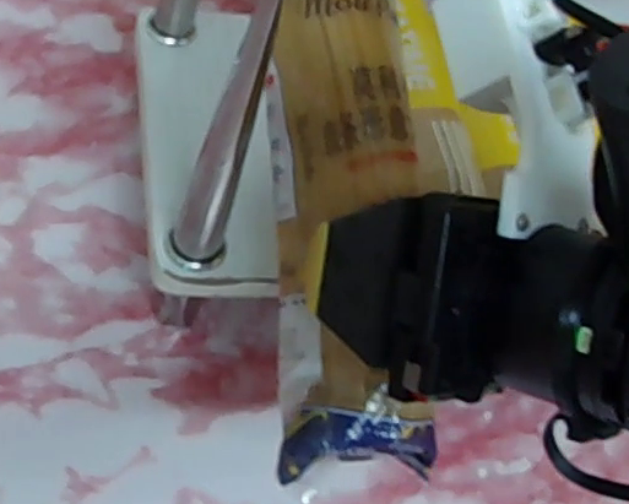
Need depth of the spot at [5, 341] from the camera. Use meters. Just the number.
0.410

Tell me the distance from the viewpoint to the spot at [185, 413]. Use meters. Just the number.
0.421

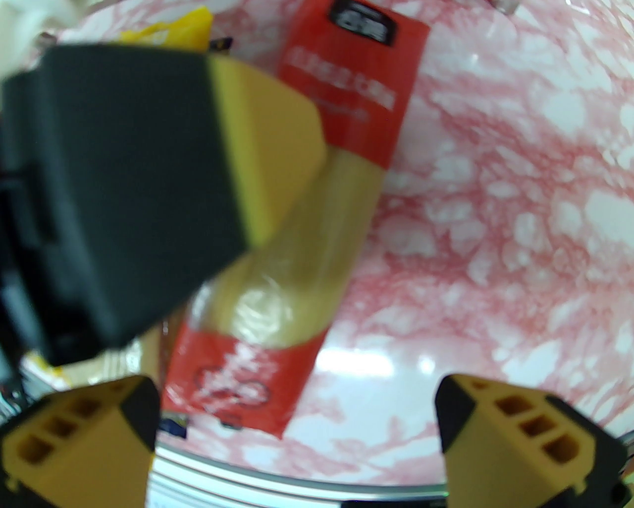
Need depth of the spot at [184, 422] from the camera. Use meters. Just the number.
0.210

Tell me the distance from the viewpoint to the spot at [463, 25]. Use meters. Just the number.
0.168

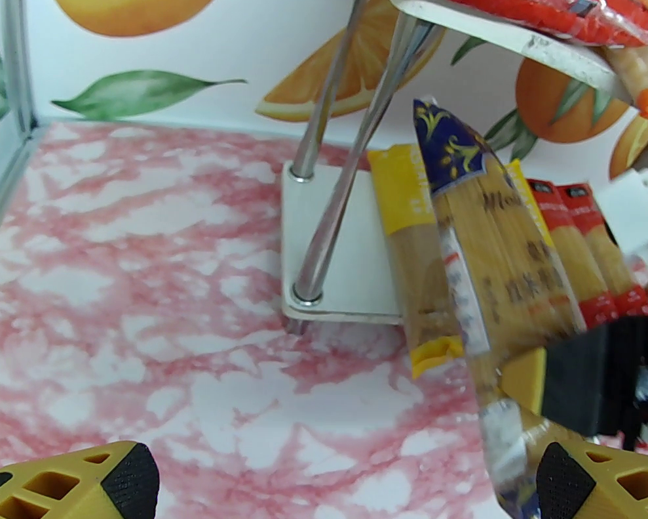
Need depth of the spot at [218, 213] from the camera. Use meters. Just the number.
0.518

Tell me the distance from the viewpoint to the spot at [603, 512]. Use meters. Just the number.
0.059

